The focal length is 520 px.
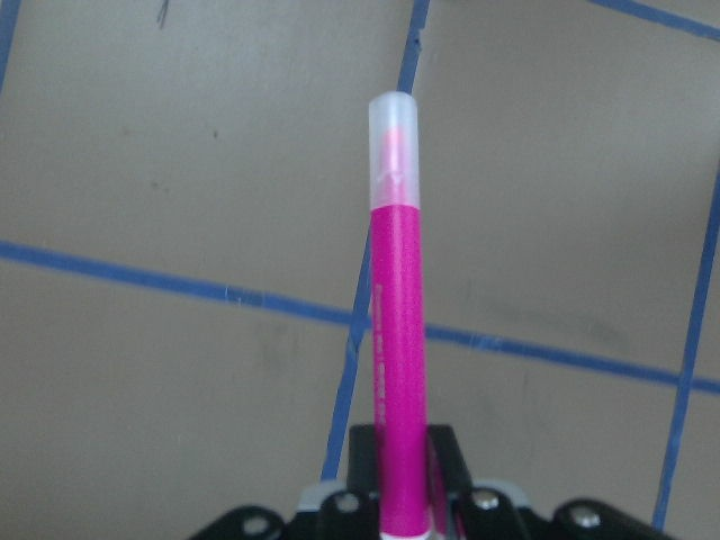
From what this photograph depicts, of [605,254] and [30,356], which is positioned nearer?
[30,356]

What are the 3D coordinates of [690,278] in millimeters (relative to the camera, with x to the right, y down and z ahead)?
(233, 6, 371)

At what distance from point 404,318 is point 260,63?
239 mm

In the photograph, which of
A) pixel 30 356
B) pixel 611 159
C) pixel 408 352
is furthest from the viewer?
pixel 611 159

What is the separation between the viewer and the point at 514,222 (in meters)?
0.35

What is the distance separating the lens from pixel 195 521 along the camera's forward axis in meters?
0.33

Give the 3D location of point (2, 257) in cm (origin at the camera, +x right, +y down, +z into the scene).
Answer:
(-21.1, -0.8, 30.6)

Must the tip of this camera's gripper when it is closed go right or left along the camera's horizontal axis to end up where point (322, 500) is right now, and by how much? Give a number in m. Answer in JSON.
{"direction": "left", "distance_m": 0.021}

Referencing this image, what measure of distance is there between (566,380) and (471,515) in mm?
278

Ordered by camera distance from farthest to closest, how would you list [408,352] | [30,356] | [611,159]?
[611,159]
[30,356]
[408,352]

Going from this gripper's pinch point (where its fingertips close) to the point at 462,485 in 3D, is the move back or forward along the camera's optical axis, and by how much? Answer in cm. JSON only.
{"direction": "back", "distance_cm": 3.9}

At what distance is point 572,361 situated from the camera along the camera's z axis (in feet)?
1.18

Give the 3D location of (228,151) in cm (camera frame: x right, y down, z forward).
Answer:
(-8.3, -7.4, 32.4)

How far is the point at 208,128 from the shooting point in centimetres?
32.2

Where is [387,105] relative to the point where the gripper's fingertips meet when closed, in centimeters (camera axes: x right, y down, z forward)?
(-0.4, -10.9, 0.4)

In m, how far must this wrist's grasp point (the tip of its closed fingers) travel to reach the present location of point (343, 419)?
0.18

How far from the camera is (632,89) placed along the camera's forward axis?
0.36 meters

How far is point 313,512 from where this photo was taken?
4.68 inches

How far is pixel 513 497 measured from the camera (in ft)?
0.39

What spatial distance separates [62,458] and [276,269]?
0.559 feet

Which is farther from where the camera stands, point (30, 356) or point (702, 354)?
point (702, 354)

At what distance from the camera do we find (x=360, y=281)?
0.34 metres

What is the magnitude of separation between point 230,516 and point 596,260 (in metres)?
0.32

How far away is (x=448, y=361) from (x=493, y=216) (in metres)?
0.10

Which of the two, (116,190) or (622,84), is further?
(622,84)

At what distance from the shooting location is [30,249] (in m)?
0.31

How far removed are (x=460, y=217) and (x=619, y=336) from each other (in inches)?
5.54
